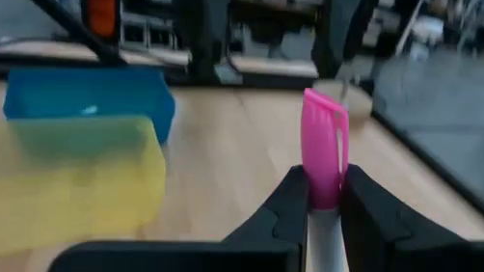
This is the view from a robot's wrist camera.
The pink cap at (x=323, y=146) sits 2.2 centimetres from the gripper's fingertips.
